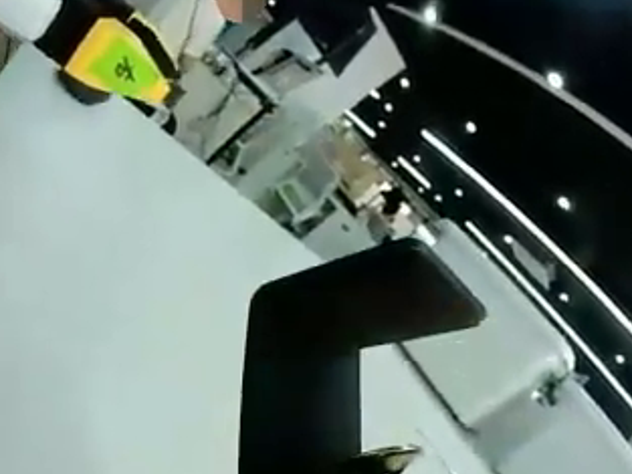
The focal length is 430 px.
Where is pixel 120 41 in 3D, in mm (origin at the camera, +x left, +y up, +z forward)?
(85, 83, 152)

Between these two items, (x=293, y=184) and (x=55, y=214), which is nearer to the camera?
(x=55, y=214)

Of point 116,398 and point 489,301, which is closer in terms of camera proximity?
point 116,398

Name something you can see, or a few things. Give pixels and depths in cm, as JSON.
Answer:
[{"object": "white desk", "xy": [71, 418], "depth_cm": 14.1}, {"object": "black C-shaped clamp fixture", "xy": [332, 368], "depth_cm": 11.9}]

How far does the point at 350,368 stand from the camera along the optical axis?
0.126 metres

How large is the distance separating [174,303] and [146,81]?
167 millimetres

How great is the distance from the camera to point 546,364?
722 mm

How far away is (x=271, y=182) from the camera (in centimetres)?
379.6

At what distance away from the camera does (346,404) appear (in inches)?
4.66

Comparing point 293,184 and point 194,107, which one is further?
point 293,184

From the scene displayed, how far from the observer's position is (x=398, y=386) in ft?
2.104

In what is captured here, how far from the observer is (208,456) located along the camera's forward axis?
192 mm

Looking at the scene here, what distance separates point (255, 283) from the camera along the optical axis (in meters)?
0.466

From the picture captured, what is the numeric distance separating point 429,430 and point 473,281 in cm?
39.9

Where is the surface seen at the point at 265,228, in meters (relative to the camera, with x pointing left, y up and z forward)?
(0.085, 0.015, 0.717)

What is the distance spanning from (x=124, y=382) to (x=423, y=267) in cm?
16.4

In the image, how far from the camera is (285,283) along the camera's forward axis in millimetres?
108

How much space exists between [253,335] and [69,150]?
0.952 feet
